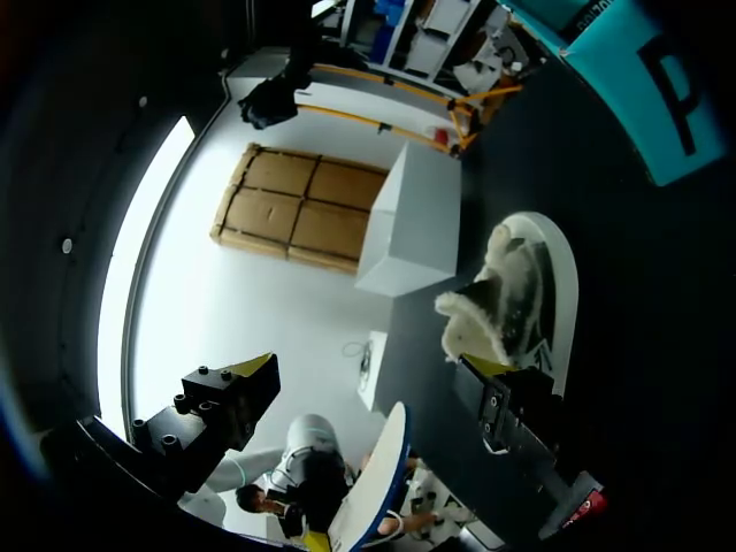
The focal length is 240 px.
**From this vantage point, how far off is the shoe at (518, 293)?**
0.18 m.

**Depth reading at point (336, 66)?**
1.37 m.

**Give me the range from the camera to point (292, 311).**
1.51 m.

**So how far away from us is point (266, 144) in this picture?**
1.65 m.

**Which one is closer up, point (258, 320) or point (504, 350)?**
Point (504, 350).

**Compare the depth of point (496, 420) and point (362, 297). Which is farther?**
Point (362, 297).

